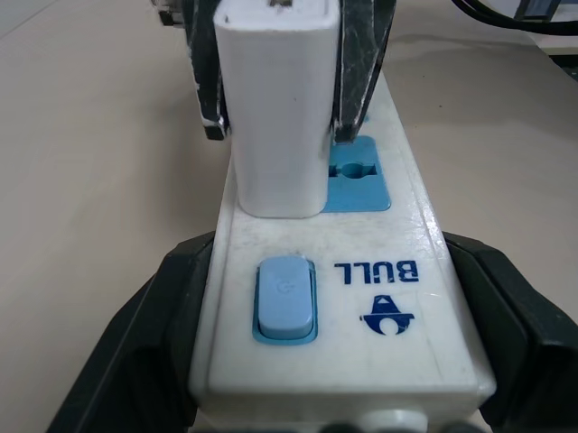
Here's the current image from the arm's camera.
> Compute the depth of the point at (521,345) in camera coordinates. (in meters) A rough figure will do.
It's about 0.06 meters away.
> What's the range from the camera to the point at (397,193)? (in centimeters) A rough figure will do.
Its depth is about 10 centimeters.
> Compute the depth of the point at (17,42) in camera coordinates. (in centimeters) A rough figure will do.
It's about 25 centimeters away.
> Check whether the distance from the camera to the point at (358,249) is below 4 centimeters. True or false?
False.
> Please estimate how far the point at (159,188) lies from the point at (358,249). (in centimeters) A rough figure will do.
10 centimeters
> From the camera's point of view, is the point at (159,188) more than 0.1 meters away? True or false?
True.
